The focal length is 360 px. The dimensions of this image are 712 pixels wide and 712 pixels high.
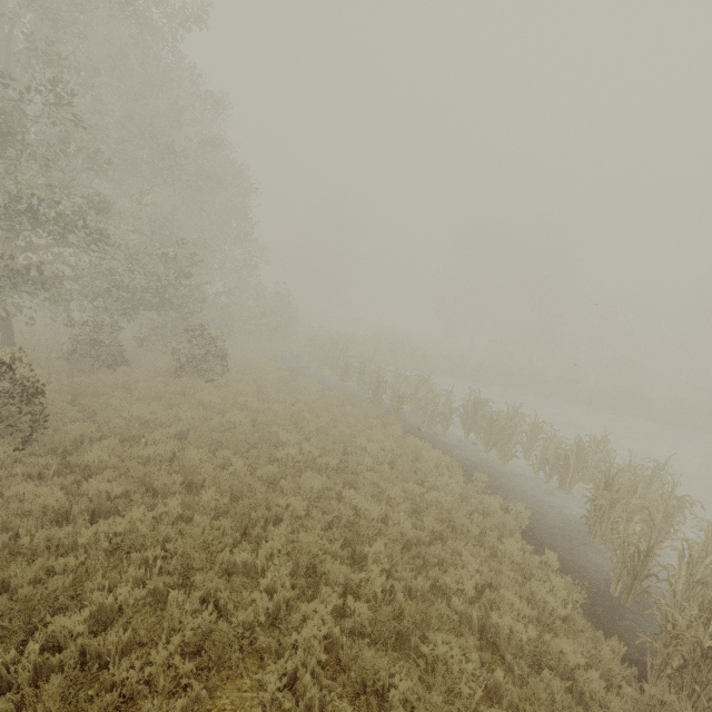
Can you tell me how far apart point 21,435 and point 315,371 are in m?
14.5

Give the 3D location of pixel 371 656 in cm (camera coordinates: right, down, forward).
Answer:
(18, 364, 431)

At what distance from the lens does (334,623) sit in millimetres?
4922

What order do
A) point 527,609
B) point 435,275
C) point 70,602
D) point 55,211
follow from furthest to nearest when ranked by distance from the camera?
point 435,275 > point 55,211 > point 527,609 > point 70,602

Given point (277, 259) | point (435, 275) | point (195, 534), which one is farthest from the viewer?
point (277, 259)

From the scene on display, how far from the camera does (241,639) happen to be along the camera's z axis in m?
4.79

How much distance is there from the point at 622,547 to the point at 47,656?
29.6 feet

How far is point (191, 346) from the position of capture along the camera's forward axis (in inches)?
544

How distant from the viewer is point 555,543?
329 inches

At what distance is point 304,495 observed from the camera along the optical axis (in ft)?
25.1

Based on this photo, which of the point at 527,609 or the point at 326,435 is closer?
the point at 527,609

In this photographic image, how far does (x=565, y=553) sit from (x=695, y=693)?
3.57m

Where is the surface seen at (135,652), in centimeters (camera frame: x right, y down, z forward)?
(-273, 367, 441)

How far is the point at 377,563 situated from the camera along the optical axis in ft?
20.4

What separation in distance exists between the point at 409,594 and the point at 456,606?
2.46 ft

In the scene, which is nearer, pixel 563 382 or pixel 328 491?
pixel 328 491

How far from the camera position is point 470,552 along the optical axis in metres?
7.06

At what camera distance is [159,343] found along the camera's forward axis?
18484 mm

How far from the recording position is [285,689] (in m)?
4.11

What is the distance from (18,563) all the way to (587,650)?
8.18 meters

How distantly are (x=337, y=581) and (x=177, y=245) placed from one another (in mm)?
13269

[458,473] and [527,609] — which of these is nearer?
[527,609]

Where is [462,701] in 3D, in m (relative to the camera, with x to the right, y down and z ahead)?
(1.24, 4.04, 4.17)
